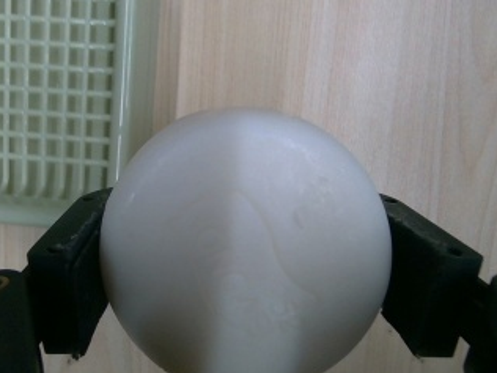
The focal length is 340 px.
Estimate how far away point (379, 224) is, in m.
0.071
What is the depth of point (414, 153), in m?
0.156
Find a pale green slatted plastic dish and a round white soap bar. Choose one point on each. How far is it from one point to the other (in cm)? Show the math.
Pale green slatted plastic dish: pixel (38, 70), depth ≈ 14.7 cm
Round white soap bar: pixel (247, 254), depth ≈ 6.7 cm
Offset across the image ≈ 10.3 cm
Depth offset = 14.7 - 6.7 = 8.0 cm
Straight-line distance = √(offset across the image² + depth offset²) = √(10.3² + 8.0²) = 13.0 cm
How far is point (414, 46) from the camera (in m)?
0.152
